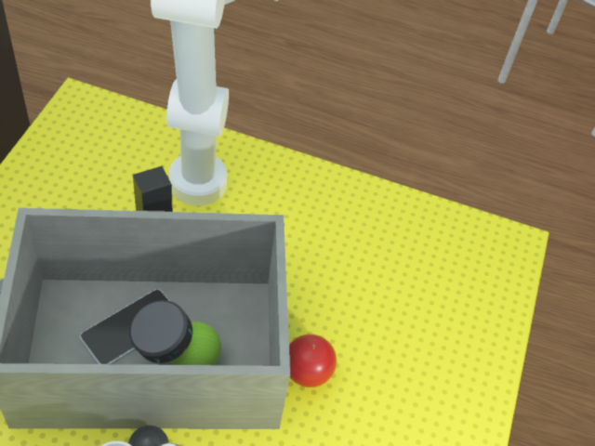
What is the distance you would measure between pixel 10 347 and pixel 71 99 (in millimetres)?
600

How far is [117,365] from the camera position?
1.063m

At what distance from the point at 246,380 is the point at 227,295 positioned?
271 millimetres

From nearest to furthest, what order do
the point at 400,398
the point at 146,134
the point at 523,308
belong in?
1. the point at 400,398
2. the point at 523,308
3. the point at 146,134

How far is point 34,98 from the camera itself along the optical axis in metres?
2.756

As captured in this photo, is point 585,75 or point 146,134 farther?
point 585,75

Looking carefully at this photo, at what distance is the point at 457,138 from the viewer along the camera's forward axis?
2.831 metres

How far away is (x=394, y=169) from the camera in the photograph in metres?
2.719

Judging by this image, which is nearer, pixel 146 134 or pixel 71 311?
pixel 71 311

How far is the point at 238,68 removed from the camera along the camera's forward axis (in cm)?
293.8

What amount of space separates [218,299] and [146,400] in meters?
0.251

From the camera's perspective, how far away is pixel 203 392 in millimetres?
1109

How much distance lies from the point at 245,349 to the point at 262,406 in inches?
5.80

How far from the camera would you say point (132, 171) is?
147.9 cm

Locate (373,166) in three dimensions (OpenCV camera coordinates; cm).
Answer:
(24.5, -18.2, 271.7)

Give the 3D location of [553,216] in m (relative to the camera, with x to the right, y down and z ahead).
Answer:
(0.811, -0.019, 2.661)

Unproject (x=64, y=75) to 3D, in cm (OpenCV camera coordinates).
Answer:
(-78.5, -49.7, 283.4)

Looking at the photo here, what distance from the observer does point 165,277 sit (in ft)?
4.371

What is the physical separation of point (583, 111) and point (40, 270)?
2237mm

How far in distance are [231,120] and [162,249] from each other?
155.8 cm

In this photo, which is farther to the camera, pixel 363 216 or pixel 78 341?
pixel 363 216

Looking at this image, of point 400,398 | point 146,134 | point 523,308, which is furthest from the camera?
point 146,134

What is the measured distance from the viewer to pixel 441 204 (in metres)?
1.500
